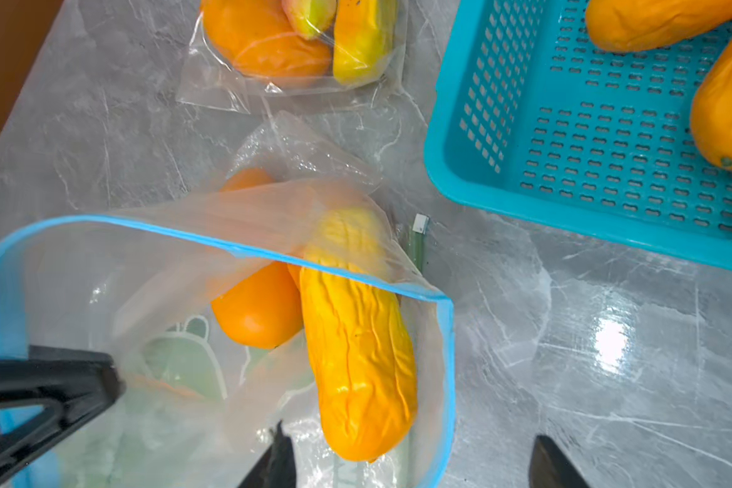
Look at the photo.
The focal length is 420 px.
1. Which vertical edge of the frame is not the closest one to the teal basket seen at 482,65, right or left?
left
2. If you push the teal basket seen at 482,65 toward the centre of the photo, on which side of it are you, left or right?
right
